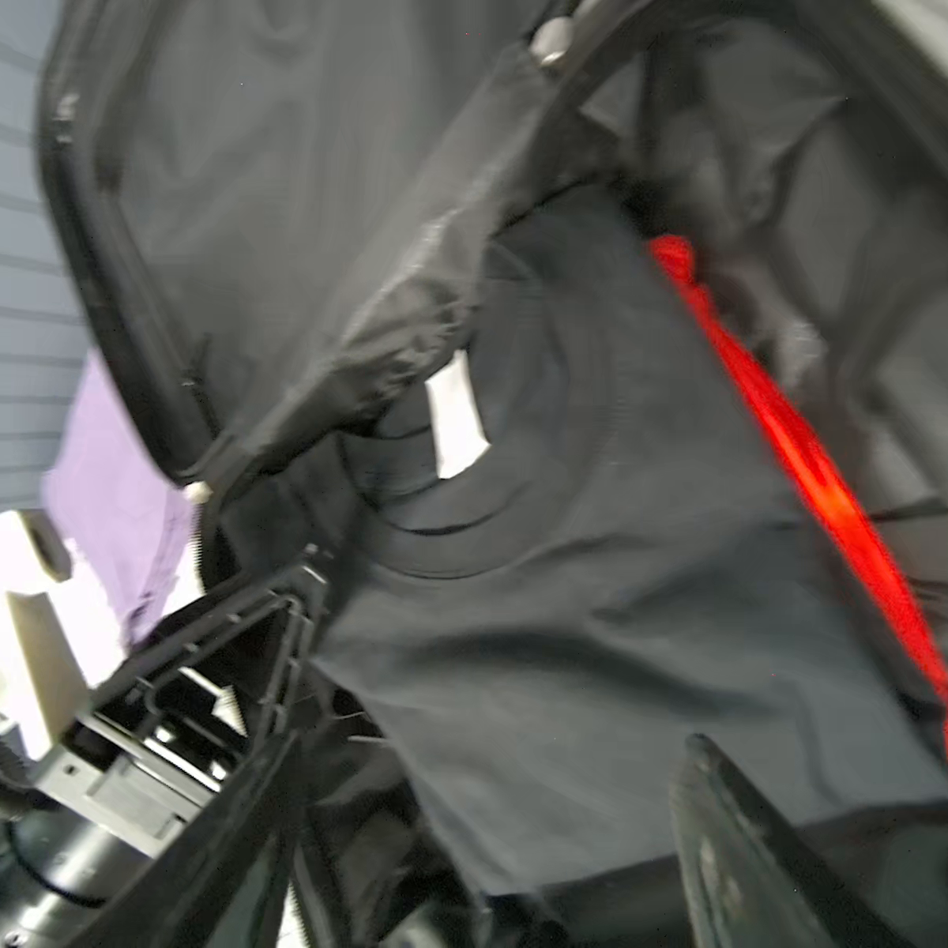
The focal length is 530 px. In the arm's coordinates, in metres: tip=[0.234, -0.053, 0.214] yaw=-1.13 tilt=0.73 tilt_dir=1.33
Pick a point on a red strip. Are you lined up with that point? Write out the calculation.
Red strip: pixel (793, 439)
Spot straight below the gripper: (682, 589)
Offset right in the picture ≈ 0.036 m
Offset up in the picture ≈ 0.055 m
Picture right, in the arm's axes = (cos(yaw), sin(yaw)) = (cos(-1.13), sin(-1.13)) = (0.427, -0.904)
Picture up, in the arm's axes = (-sin(yaw), cos(yaw)) = (0.904, 0.427)
Move = offset right * picture right + offset up * picture up = 0.036 * (0.427, -0.904) + 0.055 * (0.904, 0.427) = (0.065, -0.009) m
New position = tip + move = (0.234, -0.053) + (0.065, -0.009) = (0.299, -0.062) m
Length of the move = sqrt(0.065^2 + (-0.009)^2) = 0.066 m
Lined up (within 0.02 m)? 0.066 >= 0.02, so no
